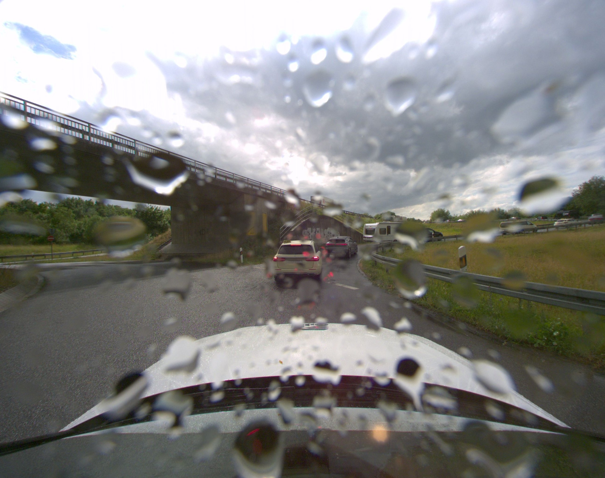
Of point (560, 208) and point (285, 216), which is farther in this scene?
point (560, 208)

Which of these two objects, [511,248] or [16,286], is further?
[511,248]

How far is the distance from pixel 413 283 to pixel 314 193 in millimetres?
42967

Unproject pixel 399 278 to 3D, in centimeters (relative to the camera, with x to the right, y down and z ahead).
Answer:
(313, 133, 759)

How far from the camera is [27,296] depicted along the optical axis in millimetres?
6432

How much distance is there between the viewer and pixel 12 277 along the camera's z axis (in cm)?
827

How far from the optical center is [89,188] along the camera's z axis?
15.8 meters

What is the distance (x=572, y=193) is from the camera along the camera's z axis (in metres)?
65.6

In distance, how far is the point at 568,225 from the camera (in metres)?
36.0

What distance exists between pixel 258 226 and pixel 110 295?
12125 mm

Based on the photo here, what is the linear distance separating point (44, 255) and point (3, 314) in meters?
38.7

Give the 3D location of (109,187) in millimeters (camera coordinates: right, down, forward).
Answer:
(-13503, -3373, 15486)

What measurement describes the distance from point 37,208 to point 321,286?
298 ft

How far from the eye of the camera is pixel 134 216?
67.9m

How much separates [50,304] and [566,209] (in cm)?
10574

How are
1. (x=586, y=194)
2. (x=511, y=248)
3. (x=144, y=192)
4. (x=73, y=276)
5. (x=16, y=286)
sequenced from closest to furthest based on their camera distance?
(x=16, y=286) → (x=73, y=276) → (x=144, y=192) → (x=511, y=248) → (x=586, y=194)

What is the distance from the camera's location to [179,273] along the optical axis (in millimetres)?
10444

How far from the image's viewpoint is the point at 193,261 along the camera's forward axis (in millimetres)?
18374

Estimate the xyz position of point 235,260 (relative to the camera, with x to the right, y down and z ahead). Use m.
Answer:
(-5.38, 1.70, 17.14)

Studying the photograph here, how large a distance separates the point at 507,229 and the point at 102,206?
347 feet

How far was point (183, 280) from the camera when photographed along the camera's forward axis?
335 inches

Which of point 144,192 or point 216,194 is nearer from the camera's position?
point 144,192

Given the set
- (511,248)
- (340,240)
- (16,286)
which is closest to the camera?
(16,286)
